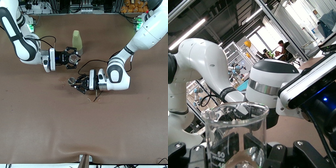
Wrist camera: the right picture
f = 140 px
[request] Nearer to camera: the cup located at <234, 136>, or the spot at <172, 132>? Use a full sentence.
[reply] Of the cup located at <234, 136> and the spot at <172, 132>, the shallower in depth is the cup located at <234, 136>.
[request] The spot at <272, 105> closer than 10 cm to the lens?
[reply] No
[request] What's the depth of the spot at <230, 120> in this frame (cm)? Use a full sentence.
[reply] From the lens, the spot at <230, 120> is about 12.9 cm away.
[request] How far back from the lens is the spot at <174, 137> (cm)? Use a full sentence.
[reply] Looking through the camera, the spot at <174, 137> is about 59.6 cm away.
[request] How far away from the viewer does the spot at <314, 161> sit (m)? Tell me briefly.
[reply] The depth of the spot at <314, 161> is 0.081 m.
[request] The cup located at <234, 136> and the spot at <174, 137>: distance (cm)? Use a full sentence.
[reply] The Euclidean distance from the cup located at <234, 136> to the spot at <174, 137> measures 63.1 cm.
